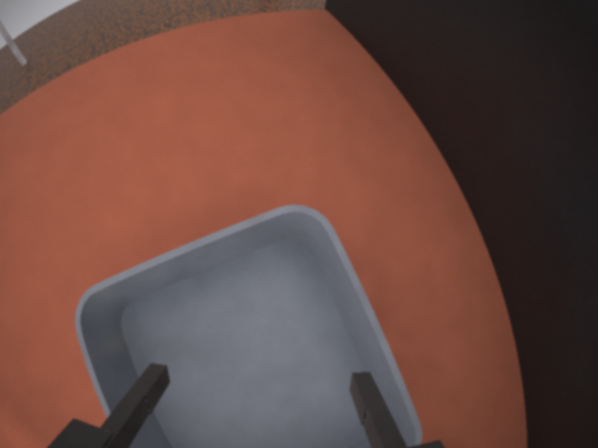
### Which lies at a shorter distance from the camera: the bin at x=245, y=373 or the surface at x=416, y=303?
the bin at x=245, y=373

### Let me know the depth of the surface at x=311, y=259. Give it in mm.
293 mm

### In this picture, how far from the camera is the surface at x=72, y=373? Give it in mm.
207 mm

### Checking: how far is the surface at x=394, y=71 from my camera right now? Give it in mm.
414 mm

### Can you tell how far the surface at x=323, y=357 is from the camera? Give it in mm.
257 mm

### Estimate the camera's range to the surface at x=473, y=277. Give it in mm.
315 mm

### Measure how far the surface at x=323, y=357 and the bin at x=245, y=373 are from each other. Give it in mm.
82 mm

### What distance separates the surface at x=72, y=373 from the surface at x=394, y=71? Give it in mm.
662 mm

